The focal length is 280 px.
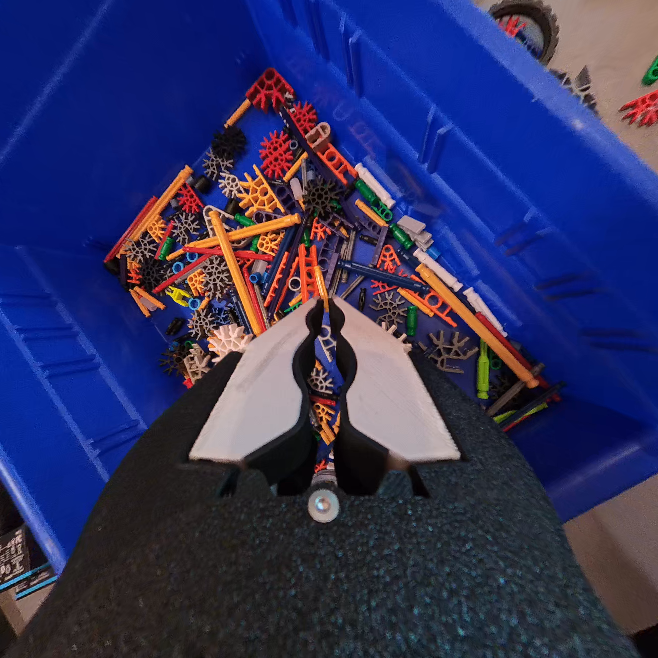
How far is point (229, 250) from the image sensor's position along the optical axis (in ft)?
0.58

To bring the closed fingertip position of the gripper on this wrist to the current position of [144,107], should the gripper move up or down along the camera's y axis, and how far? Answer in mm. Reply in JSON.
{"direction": "up", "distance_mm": 108}

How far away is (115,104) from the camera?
14.5 cm

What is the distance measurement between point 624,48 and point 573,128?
0.16 metres

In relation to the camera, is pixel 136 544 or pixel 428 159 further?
pixel 428 159

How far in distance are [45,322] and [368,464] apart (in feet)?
0.61

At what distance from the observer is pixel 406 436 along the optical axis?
0.07 meters

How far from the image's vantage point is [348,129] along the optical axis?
0.15 meters

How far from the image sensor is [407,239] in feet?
0.54

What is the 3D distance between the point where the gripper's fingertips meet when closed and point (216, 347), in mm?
86

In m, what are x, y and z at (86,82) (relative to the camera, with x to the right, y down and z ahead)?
(-0.116, -0.118, 0.132)

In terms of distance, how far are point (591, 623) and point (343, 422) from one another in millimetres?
51

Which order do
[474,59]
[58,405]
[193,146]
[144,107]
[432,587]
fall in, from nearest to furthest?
[432,587], [474,59], [58,405], [144,107], [193,146]

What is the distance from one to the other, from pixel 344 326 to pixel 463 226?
2.82 inches

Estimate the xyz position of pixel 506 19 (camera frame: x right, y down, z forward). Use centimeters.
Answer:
(9.7, -16.9, 15.1)

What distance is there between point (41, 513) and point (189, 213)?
176 mm

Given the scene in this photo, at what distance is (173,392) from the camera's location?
0.18 meters

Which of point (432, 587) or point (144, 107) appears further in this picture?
point (144, 107)

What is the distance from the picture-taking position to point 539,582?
4.2cm

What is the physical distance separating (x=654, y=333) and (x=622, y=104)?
14.4cm

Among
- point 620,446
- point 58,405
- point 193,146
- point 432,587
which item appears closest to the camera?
point 432,587

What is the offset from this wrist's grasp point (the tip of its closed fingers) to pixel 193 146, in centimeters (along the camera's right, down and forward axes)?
(-9.2, -10.8, 3.5)

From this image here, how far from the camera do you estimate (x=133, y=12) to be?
0.409ft

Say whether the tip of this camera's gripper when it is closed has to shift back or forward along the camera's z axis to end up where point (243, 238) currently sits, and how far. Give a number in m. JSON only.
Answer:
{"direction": "forward", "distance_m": 0.034}

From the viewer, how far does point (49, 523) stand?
0.345 ft

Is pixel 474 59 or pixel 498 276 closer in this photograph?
pixel 474 59

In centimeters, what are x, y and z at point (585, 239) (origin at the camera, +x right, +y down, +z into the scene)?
(7.4, -2.6, 8.0)
